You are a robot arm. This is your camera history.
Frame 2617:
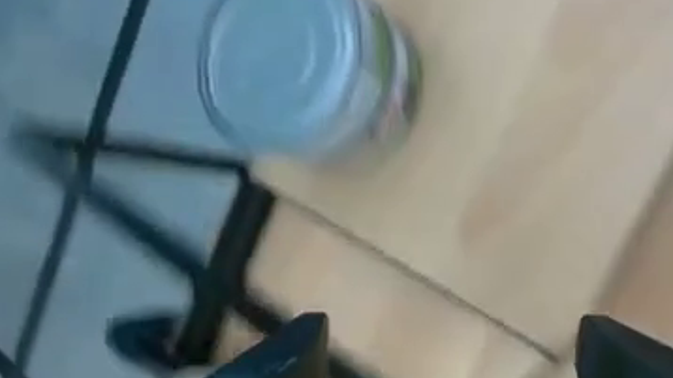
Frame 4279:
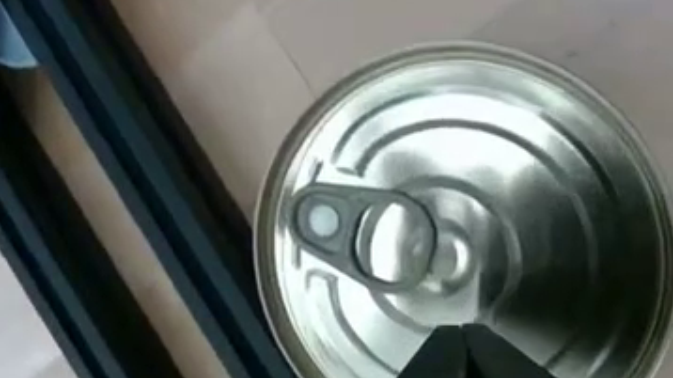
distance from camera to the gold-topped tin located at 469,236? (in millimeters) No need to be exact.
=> about 127 mm
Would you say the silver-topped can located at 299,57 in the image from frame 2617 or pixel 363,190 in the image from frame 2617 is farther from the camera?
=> pixel 363,190 in the image from frame 2617
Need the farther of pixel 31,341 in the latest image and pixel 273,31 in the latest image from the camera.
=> pixel 31,341 in the latest image
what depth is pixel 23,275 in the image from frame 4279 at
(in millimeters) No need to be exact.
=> about 203 mm
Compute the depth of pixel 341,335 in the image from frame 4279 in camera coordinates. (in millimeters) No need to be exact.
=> about 134 mm
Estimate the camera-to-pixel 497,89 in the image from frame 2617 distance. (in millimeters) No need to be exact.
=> about 275 mm
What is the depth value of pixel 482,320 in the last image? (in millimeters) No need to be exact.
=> about 126 mm
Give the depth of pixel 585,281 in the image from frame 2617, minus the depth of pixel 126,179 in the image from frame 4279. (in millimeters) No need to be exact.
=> 64 mm
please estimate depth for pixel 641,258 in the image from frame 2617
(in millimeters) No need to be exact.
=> about 276 mm
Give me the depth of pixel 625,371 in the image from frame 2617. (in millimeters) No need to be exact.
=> about 83 mm
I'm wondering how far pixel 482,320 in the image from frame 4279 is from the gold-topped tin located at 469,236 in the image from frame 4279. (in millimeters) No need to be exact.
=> about 18 mm
